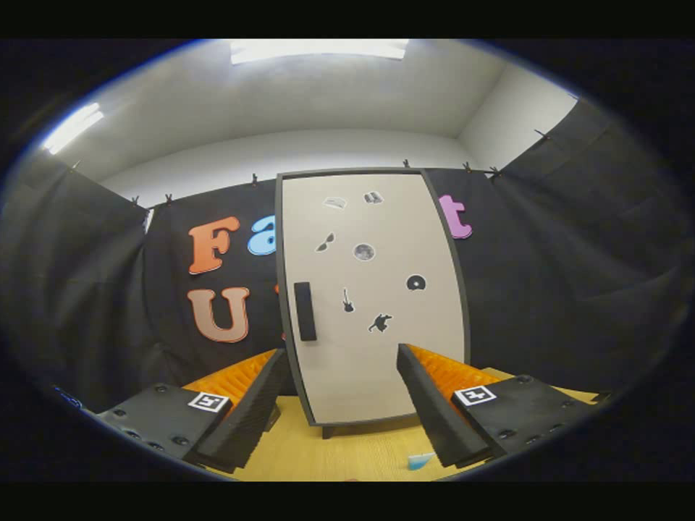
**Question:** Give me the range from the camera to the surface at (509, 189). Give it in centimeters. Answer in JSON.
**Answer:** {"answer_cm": 111.4}

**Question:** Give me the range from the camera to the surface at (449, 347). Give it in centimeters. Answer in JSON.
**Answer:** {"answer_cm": 46.1}

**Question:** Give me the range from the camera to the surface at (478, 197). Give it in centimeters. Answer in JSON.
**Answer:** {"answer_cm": 114.6}

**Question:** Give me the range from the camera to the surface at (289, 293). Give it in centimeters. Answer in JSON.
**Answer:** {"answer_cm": 47.8}

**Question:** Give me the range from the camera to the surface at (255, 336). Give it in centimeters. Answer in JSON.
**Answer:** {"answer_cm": 85.5}

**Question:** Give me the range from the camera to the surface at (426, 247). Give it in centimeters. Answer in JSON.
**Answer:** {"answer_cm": 52.8}

